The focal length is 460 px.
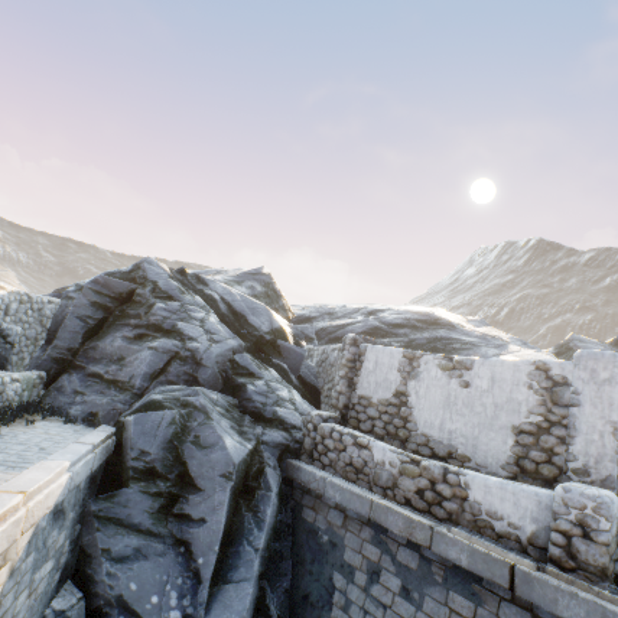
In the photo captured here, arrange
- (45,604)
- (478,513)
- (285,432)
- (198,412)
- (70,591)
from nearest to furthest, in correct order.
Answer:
(478,513)
(45,604)
(70,591)
(198,412)
(285,432)

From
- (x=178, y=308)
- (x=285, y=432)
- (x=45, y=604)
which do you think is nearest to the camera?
(x=45, y=604)

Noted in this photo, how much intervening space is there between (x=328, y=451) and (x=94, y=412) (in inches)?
222

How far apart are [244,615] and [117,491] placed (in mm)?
3390

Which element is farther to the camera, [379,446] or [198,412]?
[198,412]

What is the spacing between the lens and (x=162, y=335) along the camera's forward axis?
12.3m

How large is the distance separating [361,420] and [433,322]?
14.0 metres

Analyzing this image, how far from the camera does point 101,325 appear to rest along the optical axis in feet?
45.8

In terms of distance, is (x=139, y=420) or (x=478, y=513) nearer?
(x=478, y=513)

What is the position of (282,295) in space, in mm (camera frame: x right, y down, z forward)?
(-1252, -635, 23542)

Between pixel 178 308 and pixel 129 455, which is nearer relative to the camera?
pixel 129 455

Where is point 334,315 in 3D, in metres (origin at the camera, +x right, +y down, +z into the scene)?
(1.46, 0.41, 24.99)

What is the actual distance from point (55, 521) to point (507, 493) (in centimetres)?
694

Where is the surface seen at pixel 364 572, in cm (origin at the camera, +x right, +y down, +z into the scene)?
(105, 483, 841)

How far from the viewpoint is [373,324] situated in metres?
22.1

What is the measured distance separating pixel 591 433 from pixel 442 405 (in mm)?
2931

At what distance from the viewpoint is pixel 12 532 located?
5521 millimetres

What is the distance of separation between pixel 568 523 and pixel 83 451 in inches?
305

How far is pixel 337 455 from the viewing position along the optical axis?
10.2m

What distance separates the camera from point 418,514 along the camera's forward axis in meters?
7.96

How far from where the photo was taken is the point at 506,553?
639 cm

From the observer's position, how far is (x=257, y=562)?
9297 mm

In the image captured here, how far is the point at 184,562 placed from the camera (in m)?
9.26
